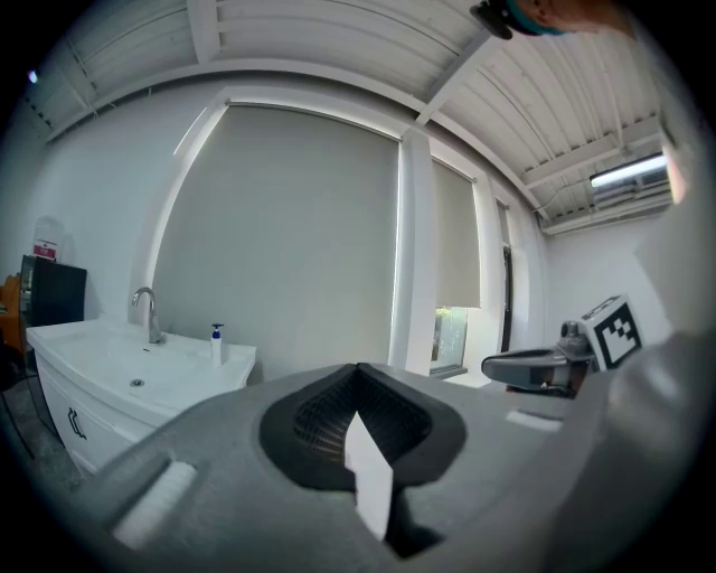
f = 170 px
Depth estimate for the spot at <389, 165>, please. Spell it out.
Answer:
One hundred twenty centimetres.
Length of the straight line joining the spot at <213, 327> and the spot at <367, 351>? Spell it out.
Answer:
Ninety-one centimetres.
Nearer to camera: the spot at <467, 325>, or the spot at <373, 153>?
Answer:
The spot at <373, 153>.
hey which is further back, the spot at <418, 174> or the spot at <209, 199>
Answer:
The spot at <418, 174>.
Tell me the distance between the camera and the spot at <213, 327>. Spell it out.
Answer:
Seventy-three centimetres.
